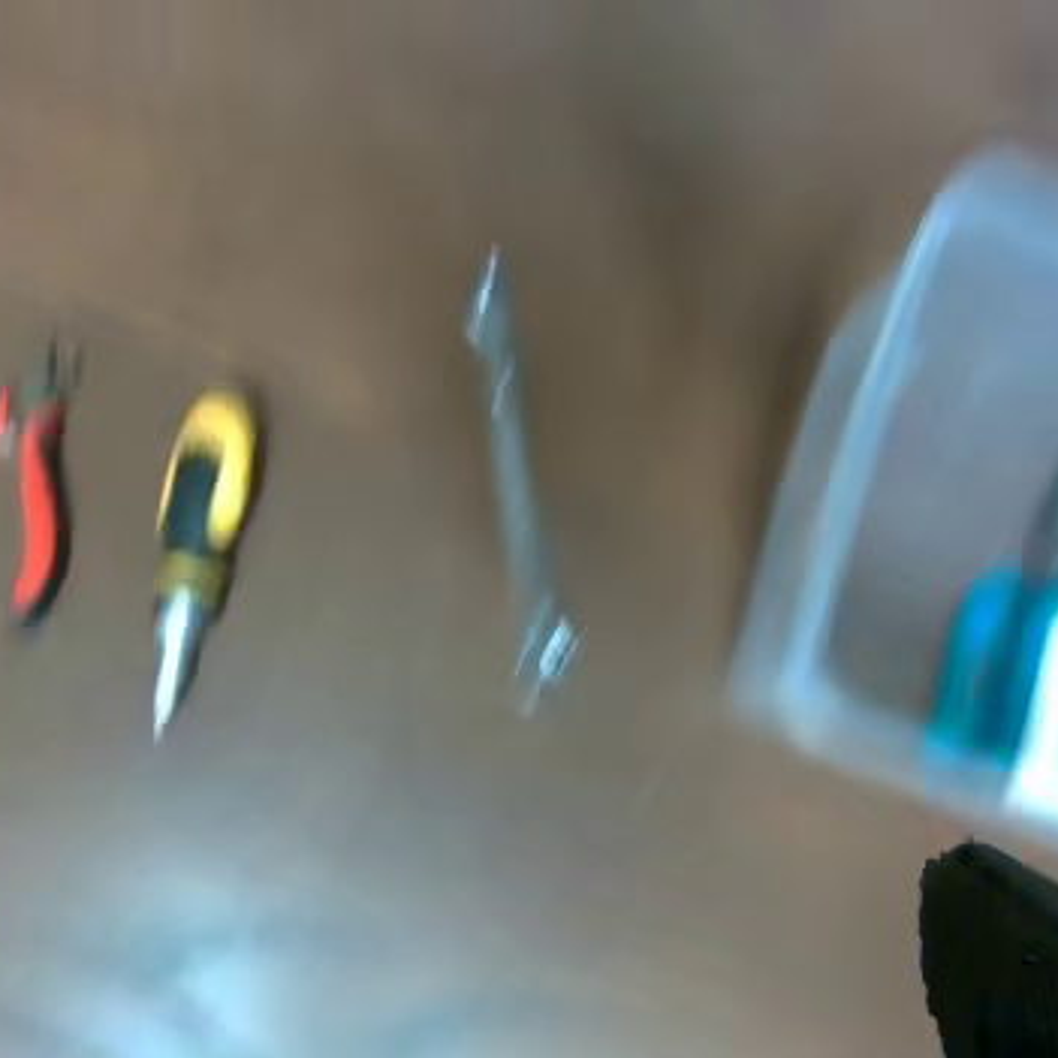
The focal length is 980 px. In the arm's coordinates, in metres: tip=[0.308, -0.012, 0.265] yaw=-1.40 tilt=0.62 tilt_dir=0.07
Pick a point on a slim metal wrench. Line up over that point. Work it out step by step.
Slim metal wrench: pixel (519, 525)
Spot straight below the gripper: (394, 753)
Error right in the picture ≈ 0.047 m
Error up in the picture ≈ 0.086 m
Picture right, in the arm's axes = (cos(yaw), sin(yaw)) = (cos(-1.40), sin(-1.40)) = (0.170, -0.985)
Picture up, in the arm's axes = (-sin(yaw), cos(yaw)) = (0.985, 0.170)
Move = error right × picture right + error up × picture up = 0.047 × (0.170, -0.985) + 0.086 × (0.985, 0.170) = (0.093, -0.032) m
New position = tip + move = (0.308, -0.012) + (0.093, -0.032) = (0.401, -0.044) m
Length of the move = √(0.093² + (-0.032)²) = 0.098 m
Already lined up (within 0.02 m)? 0.098 ≥ 0.02, so no
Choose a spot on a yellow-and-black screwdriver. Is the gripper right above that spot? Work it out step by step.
Yellow-and-black screwdriver: pixel (197, 498)
Spot straight below the gripper: (394, 753)
Error right in the picture ≈ -0.073 m
Error up in the picture ≈ 0.091 m
Picture right, in the arm's axes = (cos(yaw), sin(yaw)) = (cos(-1.40), sin(-1.40)) = (0.170, -0.985)
Picture up, in the arm's axes = (-sin(yaw), cos(yaw)) = (0.985, 0.170)
Move = error right × picture right + error up × picture up = -0.073 × (0.170, -0.985) + 0.091 × (0.985, 0.170) = (0.077, 0.087) m
New position = tip + move = (0.308, -0.012) + (0.077, 0.087) = (0.385, 0.075) m
Length of the move = √(0.077² + 0.087²) = 0.116 m
Lined up (within 0.02 m)? 0.116 ≥ 0.02, so no
